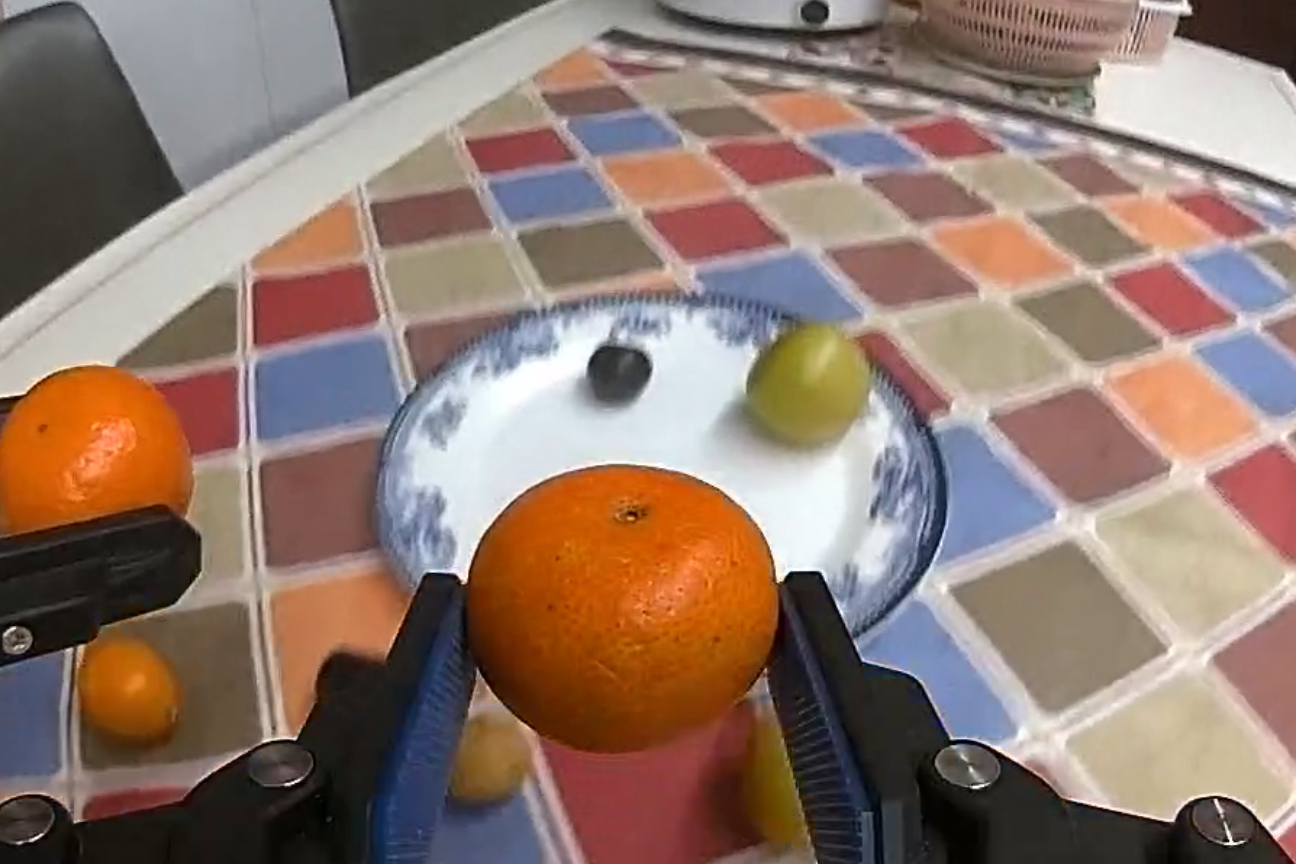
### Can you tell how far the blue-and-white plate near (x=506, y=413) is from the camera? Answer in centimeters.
37.4 centimeters or so.

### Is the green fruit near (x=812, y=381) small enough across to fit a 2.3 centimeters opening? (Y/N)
N

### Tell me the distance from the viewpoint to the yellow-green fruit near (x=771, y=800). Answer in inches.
About 8.2 inches.

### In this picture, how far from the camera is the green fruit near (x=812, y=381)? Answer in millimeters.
Somewhere near 336 millimeters.

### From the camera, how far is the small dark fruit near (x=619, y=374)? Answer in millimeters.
I'd say 374 millimeters.

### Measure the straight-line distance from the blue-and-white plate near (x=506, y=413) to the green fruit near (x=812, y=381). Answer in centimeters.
approx 12.8 centimeters

